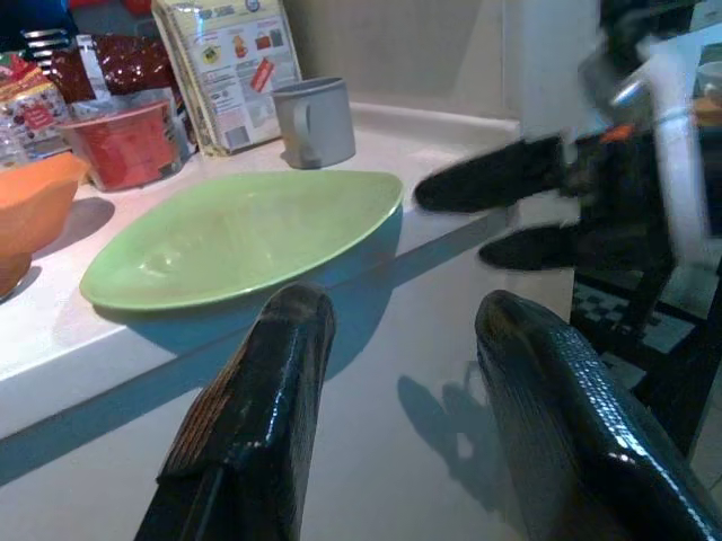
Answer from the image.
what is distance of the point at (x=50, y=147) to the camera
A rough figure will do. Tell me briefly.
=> It's 0.55 m away.
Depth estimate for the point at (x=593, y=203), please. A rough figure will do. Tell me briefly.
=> Depth: 0.19 m.
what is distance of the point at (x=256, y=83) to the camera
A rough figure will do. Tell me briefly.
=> It's 0.57 m away.
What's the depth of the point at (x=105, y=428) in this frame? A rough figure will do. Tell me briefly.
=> Approximately 0.30 m.
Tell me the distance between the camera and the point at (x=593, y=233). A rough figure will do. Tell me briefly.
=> It's 0.19 m away.
